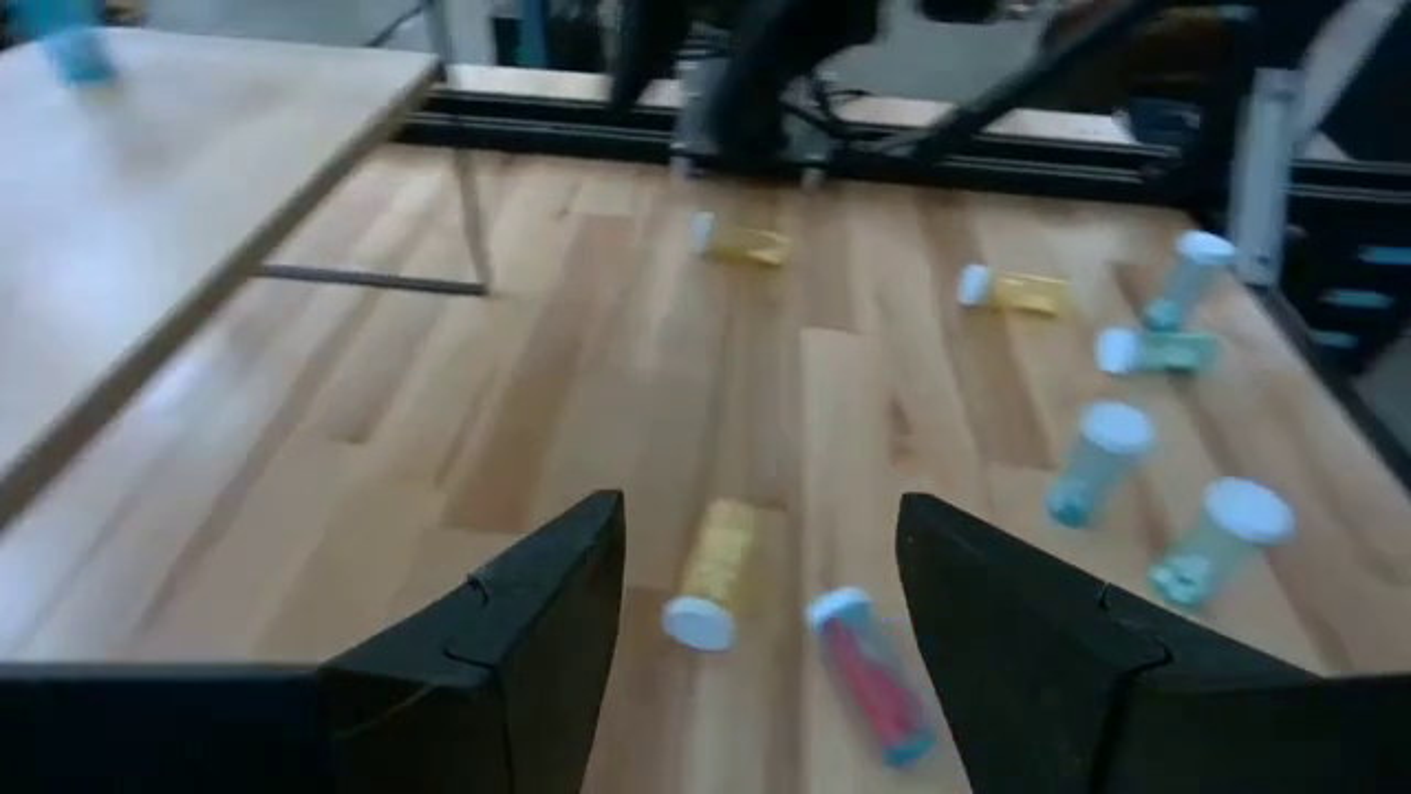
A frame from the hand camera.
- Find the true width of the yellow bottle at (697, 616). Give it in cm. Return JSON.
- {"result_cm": 2.5}
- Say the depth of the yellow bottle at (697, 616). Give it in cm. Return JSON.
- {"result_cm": 28.0}
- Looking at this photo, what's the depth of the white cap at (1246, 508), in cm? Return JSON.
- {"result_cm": 27.7}
